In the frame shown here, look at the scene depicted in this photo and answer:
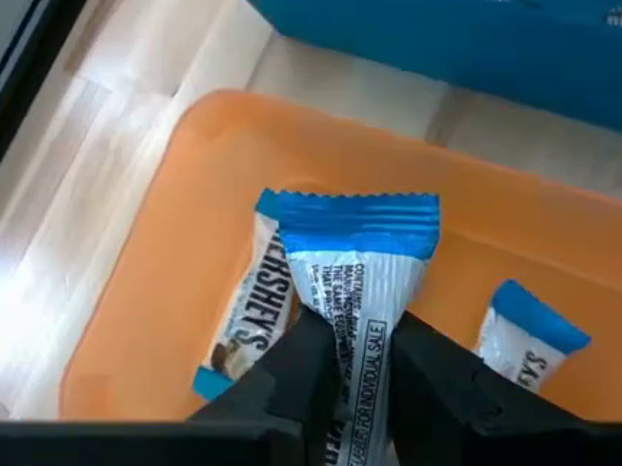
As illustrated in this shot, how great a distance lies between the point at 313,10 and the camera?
19.0cm

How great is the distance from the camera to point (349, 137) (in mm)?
149

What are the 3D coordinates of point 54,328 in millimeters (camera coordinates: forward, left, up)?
(244, 135, -50)

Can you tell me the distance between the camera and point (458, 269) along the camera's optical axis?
18.5 centimetres

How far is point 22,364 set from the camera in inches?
9.68

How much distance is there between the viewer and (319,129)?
152 mm

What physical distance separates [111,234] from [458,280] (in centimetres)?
17.4

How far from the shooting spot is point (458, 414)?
6.0 cm

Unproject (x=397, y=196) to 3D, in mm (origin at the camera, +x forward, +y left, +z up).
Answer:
(97, -18, 7)

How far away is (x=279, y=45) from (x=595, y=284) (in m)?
0.177

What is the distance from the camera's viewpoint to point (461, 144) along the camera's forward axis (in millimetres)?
195

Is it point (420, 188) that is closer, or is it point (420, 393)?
point (420, 393)

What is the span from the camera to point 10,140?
0.928 ft

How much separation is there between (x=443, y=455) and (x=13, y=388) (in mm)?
257

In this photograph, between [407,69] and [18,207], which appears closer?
[407,69]

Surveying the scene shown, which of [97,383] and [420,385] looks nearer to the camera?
[420,385]

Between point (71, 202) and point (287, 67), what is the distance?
5.51 inches

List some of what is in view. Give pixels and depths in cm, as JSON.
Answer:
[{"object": "blue-and-white wrapped candy", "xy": [344, 290], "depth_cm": 9.3}, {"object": "translucent orange plastic tray", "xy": [179, 195], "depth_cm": 16.6}]
